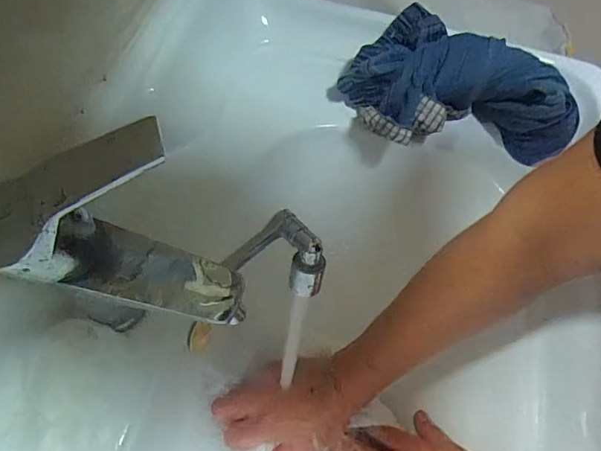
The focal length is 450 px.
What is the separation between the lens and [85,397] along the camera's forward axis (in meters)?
0.350

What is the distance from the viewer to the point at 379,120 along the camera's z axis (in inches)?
18.00

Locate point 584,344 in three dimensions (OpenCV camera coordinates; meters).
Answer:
(0.240, 0.100, 0.393)

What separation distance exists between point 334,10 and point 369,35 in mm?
51

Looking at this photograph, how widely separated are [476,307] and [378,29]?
0.360 meters

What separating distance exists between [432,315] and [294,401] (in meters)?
0.164

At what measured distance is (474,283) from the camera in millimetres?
338

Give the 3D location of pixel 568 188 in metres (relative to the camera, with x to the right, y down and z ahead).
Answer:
(0.165, -0.023, 0.283)

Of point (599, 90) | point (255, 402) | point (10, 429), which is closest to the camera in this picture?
point (10, 429)

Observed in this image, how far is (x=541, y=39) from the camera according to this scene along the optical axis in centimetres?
102.6

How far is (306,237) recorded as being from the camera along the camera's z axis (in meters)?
0.315

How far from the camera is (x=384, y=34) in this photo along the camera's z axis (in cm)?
52.7

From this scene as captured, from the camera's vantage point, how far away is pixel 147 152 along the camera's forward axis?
0.222 meters

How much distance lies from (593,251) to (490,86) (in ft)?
0.815

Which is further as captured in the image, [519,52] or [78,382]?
[519,52]

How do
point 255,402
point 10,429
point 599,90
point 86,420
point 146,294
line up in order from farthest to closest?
point 599,90
point 255,402
point 86,420
point 10,429
point 146,294

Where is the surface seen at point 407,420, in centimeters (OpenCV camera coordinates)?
(11.0, 20.2, 47.6)

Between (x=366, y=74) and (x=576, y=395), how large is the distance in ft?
1.136

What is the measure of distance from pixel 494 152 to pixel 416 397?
27.8 cm

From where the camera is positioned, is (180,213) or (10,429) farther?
(180,213)

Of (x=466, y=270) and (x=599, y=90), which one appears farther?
(x=599, y=90)

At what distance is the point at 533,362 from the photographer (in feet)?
1.322

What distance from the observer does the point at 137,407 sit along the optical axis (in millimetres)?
370
